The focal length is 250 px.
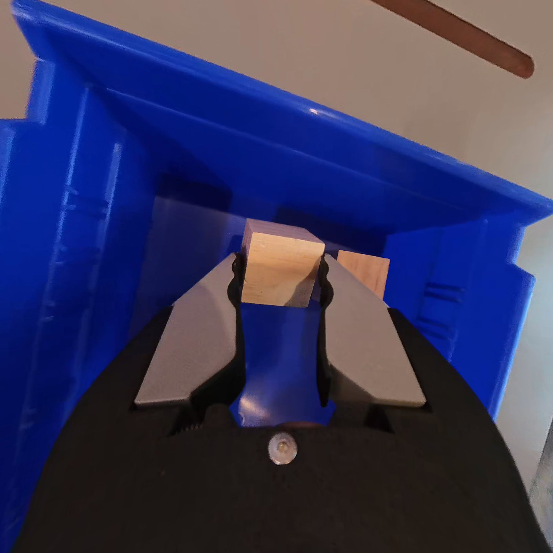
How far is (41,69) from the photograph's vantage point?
0.08 meters

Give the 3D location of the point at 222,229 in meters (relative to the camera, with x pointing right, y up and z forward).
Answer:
(-0.039, 0.035, 0.184)

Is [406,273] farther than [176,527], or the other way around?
[406,273]

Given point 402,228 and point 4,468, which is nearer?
point 4,468

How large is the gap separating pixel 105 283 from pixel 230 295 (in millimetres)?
82

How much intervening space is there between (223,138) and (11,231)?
86mm

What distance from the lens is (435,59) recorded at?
202 mm

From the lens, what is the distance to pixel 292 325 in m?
0.20

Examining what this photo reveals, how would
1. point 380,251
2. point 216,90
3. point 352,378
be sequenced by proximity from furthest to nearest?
point 380,251 → point 216,90 → point 352,378

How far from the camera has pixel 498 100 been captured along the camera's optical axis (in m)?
0.22

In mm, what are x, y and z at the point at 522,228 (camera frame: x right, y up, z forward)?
(122, 24, 120)

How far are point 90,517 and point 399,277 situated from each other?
195 mm

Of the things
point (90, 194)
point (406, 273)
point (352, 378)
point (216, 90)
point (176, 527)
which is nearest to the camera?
point (176, 527)

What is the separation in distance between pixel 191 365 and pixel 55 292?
7.9cm

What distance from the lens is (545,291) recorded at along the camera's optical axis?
246 millimetres

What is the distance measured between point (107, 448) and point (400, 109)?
0.27 m

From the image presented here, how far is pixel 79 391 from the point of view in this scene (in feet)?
0.44

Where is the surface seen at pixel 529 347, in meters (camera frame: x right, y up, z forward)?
(0.263, -0.074, 0.249)

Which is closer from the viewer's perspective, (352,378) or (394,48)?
(352,378)

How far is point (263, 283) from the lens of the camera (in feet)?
0.43

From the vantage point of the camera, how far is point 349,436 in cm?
5.1

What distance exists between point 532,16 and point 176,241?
0.36 m

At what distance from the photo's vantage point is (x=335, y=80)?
190mm
